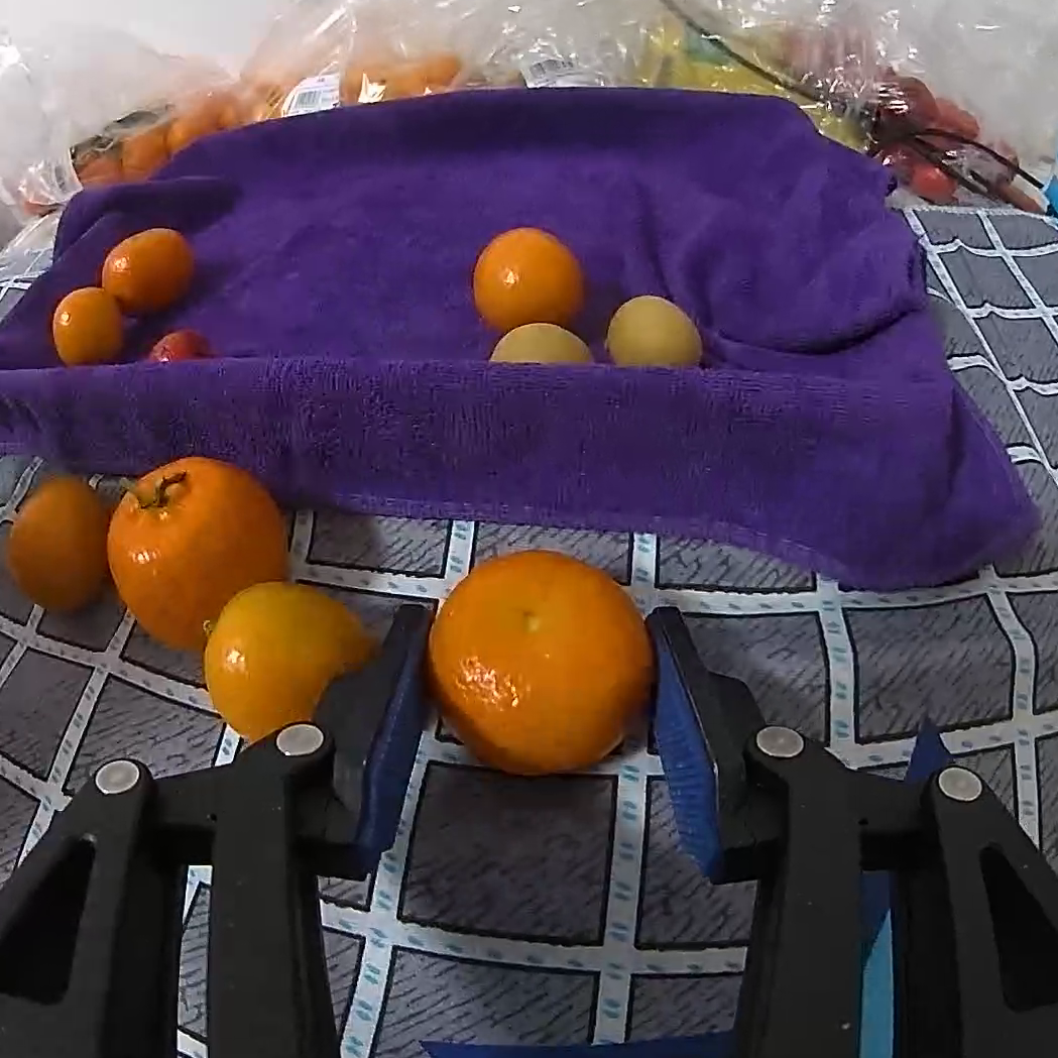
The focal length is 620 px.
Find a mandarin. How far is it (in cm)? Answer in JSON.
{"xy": [541, 663], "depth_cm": 9.7}
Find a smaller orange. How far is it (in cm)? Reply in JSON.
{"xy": [56, 542], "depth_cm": 12.5}
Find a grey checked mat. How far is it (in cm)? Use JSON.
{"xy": [1030, 688], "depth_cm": 9.5}
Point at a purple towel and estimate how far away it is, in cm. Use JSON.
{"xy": [425, 426], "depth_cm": 13.3}
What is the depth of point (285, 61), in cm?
33.9
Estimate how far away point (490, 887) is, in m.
0.093
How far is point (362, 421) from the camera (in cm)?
13.5
